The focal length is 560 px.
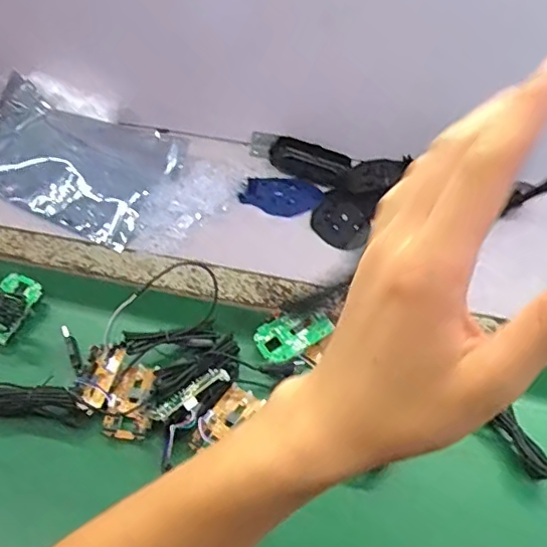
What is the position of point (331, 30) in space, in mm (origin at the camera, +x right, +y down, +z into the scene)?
(93, -390, 966)

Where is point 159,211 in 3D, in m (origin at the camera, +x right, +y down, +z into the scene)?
(-0.144, -0.076, 0.718)

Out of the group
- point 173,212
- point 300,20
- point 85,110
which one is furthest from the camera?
point 300,20

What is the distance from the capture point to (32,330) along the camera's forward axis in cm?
62.9

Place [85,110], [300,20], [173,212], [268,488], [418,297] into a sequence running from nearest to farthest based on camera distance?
1. [418,297]
2. [268,488]
3. [173,212]
4. [85,110]
5. [300,20]

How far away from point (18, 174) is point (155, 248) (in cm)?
22.9

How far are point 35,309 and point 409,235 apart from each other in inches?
21.28

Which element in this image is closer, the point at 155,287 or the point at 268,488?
the point at 268,488

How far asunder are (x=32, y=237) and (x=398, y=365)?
2.038 ft

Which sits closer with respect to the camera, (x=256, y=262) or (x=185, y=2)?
(x=256, y=262)

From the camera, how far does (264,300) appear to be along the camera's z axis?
2.105 ft

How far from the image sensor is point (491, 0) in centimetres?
98.9

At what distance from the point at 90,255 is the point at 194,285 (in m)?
0.137

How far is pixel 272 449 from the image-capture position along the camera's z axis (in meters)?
0.236

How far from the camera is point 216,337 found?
1.938 ft

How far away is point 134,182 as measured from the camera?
0.741 metres

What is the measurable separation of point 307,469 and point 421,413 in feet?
0.177

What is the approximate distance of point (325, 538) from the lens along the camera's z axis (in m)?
0.455

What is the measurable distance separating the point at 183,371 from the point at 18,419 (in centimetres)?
17.7

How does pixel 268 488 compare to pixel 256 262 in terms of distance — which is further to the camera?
pixel 256 262

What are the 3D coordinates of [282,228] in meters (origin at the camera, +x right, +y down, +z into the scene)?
(0.011, -0.057, 0.755)

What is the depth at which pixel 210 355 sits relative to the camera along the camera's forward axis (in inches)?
22.51

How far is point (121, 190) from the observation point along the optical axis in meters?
0.726
